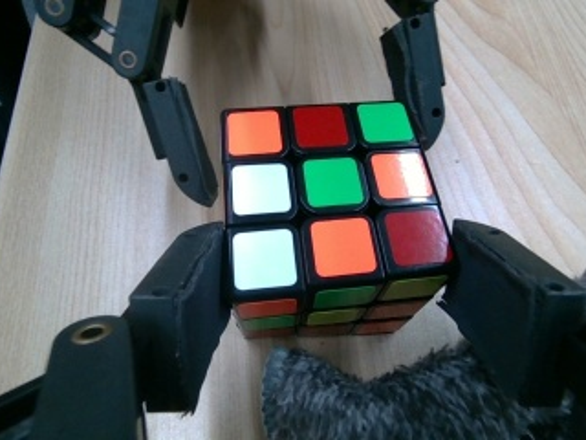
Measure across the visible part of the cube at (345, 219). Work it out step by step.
Physical size ≈ 4.7 cm
Edges: (227, 224), (441, 215)
Size in pixels = √((441 − 227)² + (224 − 215)²) = 214 px
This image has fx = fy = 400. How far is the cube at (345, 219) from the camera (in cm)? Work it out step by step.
Distance = focal length × physical size ÷ size in pixels = 400 × 4.7 ÷ 214 = 8.8 cm
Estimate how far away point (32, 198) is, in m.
0.160
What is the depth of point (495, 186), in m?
0.175
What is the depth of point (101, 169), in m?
0.168
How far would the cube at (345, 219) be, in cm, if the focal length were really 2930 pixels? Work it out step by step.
Distance = focal length × physical size ÷ size in pixels = 2930 × 4.7 ÷ 214 = 64.4 cm
